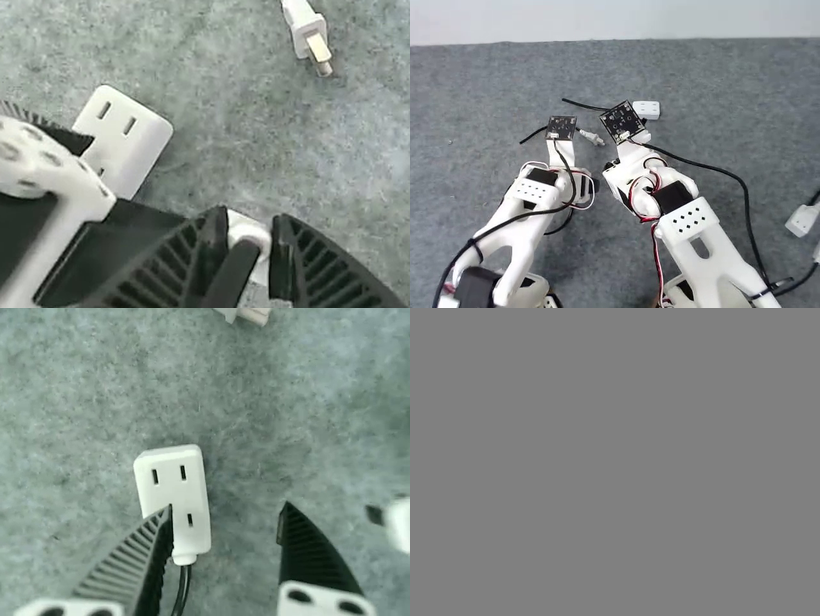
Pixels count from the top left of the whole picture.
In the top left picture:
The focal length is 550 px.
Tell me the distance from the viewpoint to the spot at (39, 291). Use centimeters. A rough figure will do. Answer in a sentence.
The spot at (39, 291) is at a depth of 14 cm.
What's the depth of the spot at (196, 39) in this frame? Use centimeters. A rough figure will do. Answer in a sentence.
Measured from the camera, the spot at (196, 39) is 24 cm away.
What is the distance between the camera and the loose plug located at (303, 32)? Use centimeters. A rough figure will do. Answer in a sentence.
The depth of the loose plug located at (303, 32) is 22 cm.
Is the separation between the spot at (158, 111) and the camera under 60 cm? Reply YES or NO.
YES.
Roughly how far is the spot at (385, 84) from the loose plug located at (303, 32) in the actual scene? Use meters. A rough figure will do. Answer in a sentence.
The segment joining the spot at (385, 84) and the loose plug located at (303, 32) has a length of 0.04 m.
